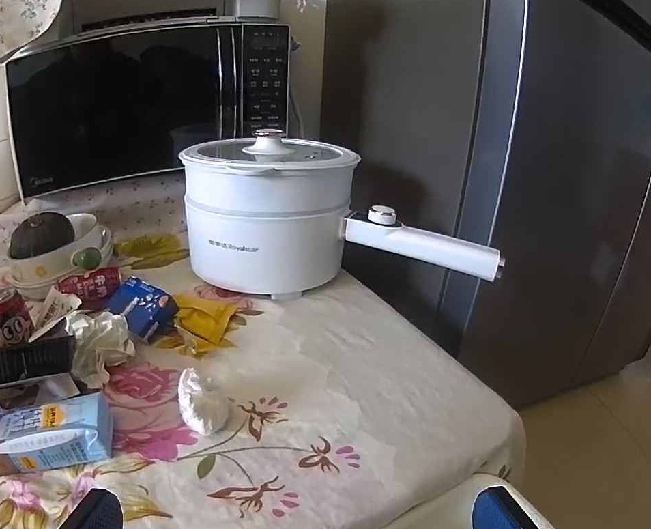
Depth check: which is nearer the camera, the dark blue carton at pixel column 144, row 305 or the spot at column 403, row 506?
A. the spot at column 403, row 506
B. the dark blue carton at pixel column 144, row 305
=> A
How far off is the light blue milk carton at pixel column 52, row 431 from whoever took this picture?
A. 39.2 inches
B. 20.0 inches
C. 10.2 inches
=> C
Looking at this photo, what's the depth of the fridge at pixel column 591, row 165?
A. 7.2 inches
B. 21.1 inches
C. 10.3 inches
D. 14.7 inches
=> B
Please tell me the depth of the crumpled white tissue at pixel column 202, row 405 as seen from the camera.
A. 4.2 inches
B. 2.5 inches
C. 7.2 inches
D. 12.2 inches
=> D
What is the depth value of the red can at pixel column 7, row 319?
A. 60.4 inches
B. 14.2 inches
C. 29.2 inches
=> B
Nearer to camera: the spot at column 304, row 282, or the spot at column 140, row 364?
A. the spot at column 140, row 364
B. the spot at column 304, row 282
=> A
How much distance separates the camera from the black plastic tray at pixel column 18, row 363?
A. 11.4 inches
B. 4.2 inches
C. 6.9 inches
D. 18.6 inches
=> A
